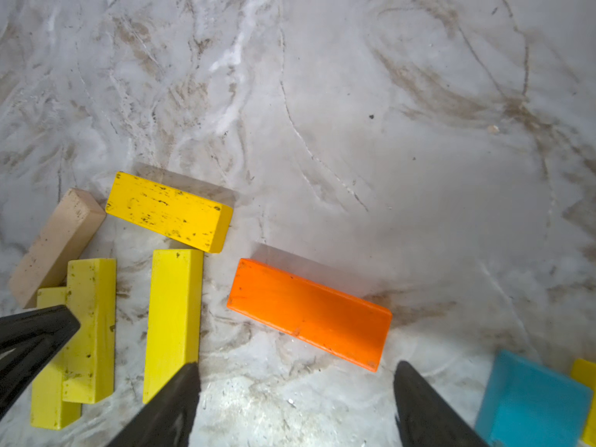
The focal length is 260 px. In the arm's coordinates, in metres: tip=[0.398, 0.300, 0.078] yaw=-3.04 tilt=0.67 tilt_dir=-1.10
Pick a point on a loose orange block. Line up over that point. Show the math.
Loose orange block: pixel (309, 312)
Where the gripper would land: (321, 345)
Gap right in the image: about -0.006 m
Gap up in the image: about 0.016 m
Image right, in the arm's axes = (cos(yaw), sin(yaw)) = (cos(-3.04), sin(-3.04)) = (-0.995, -0.101)
Image up, in the arm's axes = (-sin(yaw), cos(yaw)) = (0.101, -0.995)
Move = gap right * image right + gap up * image up = -0.006 * (-0.995, -0.101) + 0.016 * (0.101, -0.995) = (0.008, -0.015) m
New position = tip + move = (0.398, 0.300) + (0.008, -0.015) = (0.406, 0.285) m
Distance to move = sqrt(0.008^2 + (-0.015)^2) = 0.017 m
Lined up before the move (within 0.02 m)? 0.017 < 0.02, so yes
